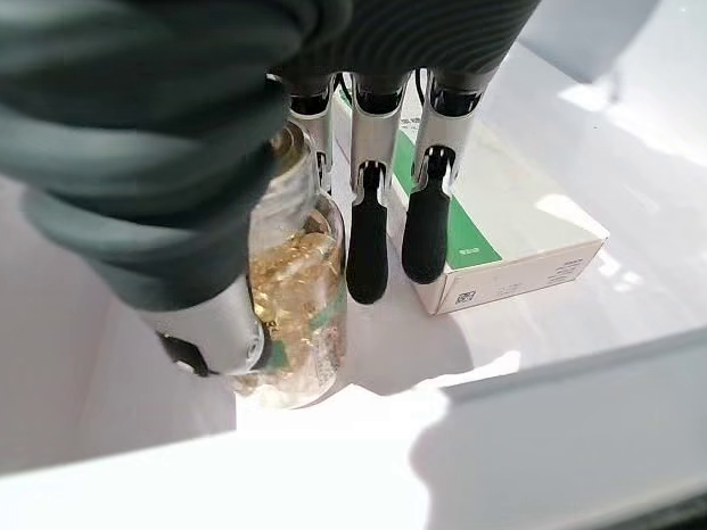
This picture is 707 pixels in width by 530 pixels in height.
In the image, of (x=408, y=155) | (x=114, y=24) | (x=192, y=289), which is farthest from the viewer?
(x=408, y=155)

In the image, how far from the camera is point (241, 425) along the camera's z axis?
147mm

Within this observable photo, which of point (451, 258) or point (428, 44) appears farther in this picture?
point (451, 258)

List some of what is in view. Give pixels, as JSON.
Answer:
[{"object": "green-and-white box", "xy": [491, 239]}]

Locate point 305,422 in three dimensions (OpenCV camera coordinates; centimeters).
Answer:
(-2.0, 6.6, 14.7)

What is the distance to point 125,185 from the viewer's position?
0.044 meters

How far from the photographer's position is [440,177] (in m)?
0.127

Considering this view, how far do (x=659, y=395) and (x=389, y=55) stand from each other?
0.572 ft

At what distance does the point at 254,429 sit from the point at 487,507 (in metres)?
0.093

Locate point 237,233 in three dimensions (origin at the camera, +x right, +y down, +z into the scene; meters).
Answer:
(-0.020, -0.005, 0.060)

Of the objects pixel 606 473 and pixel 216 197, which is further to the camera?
pixel 606 473

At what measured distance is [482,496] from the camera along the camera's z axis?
0.128 metres

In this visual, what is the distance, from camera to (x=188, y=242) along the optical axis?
0.052 metres

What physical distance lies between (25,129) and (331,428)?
0.137m

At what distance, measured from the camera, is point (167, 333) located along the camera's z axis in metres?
0.068

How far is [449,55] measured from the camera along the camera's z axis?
0.079 m

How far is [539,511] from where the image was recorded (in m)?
0.124
